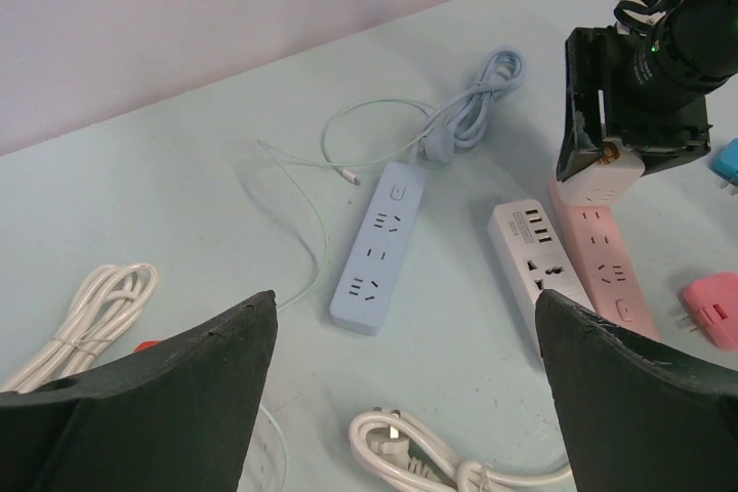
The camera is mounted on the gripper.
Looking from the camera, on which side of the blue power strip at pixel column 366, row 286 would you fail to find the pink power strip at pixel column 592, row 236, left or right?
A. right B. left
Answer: B.
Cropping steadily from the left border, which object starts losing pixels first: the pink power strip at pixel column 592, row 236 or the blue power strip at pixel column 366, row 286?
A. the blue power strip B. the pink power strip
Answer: A.
